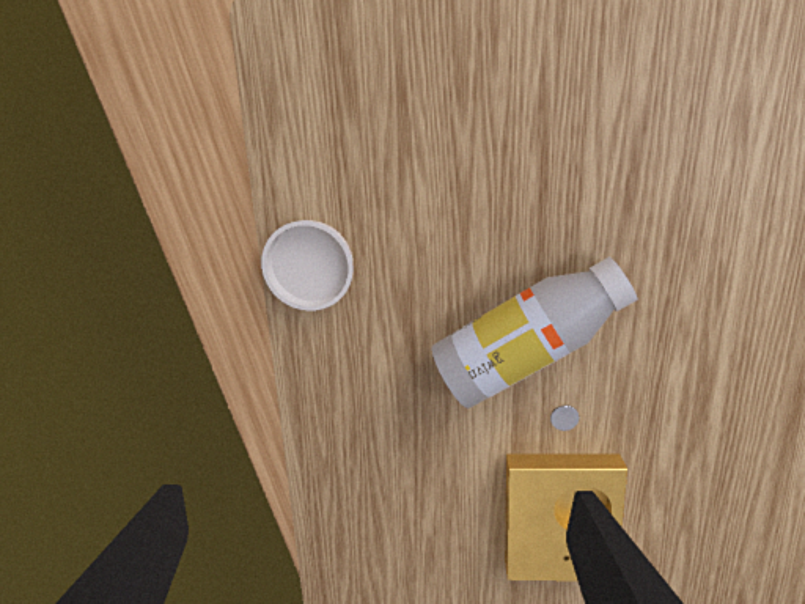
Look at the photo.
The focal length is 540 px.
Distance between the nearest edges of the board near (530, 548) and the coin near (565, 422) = 0.8 inches
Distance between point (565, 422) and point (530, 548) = 3.8 inches
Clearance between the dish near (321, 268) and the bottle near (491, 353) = 2.5 inches
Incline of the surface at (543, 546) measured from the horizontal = 0 deg
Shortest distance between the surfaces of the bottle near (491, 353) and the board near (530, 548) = 2.4 inches
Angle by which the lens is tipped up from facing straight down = 19 deg
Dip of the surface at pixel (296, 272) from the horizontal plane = 0 deg
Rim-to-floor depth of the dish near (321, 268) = 0.3 inches
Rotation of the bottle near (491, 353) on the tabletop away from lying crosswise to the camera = 34 deg
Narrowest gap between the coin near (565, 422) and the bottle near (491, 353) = 1.9 inches
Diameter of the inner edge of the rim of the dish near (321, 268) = 2.1 inches
